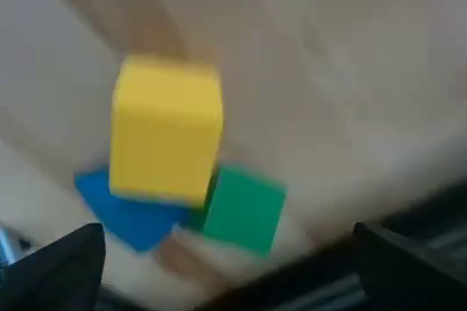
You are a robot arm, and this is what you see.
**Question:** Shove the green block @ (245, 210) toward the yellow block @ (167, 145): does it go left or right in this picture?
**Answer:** Left

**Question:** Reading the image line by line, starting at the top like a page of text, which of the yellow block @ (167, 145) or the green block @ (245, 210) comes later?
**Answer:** The green block

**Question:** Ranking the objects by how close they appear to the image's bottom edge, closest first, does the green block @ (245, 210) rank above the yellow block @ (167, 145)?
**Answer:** Yes

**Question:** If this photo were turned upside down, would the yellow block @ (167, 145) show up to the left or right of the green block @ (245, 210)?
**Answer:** Right

